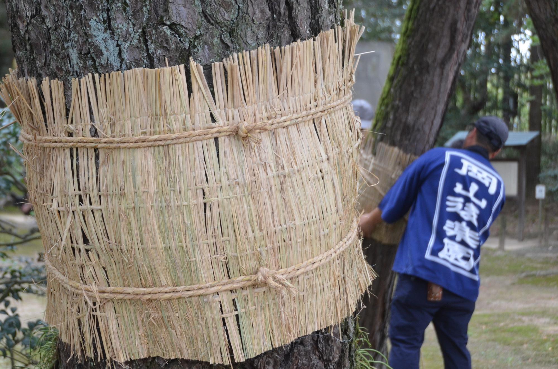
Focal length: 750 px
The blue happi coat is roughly 1.9 ft across.
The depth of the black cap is 12.9 ft.
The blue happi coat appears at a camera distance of 12.4 ft.
